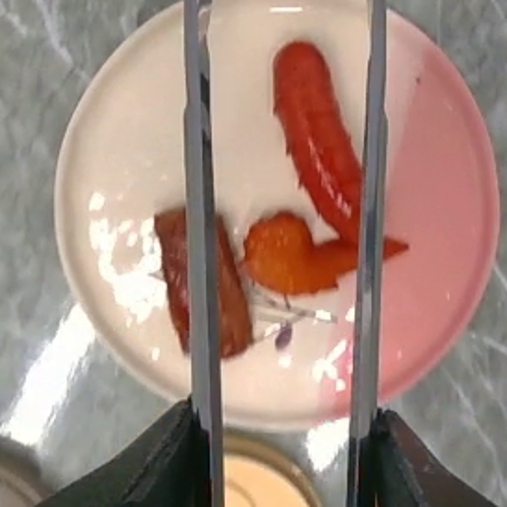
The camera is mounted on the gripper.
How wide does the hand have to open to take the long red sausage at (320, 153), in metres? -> About 0.028 metres, judging by the image.
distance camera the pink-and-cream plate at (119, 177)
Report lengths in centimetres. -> Somewhere near 33.9 centimetres.
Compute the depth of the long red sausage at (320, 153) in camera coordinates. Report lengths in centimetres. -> 32.2 centimetres or so.
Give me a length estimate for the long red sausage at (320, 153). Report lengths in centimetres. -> close to 9.0 centimetres
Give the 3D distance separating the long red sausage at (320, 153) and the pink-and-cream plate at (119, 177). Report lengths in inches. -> 3.7 inches
